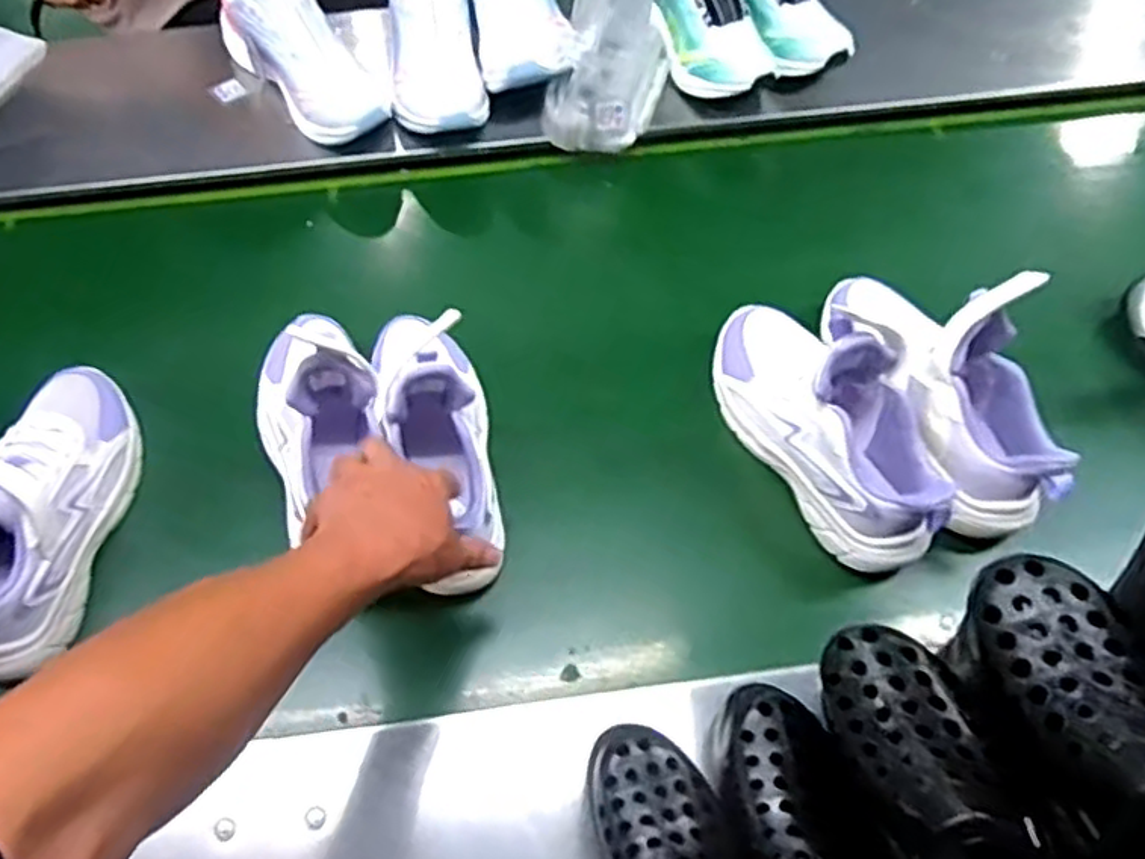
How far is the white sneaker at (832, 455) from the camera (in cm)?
70.1
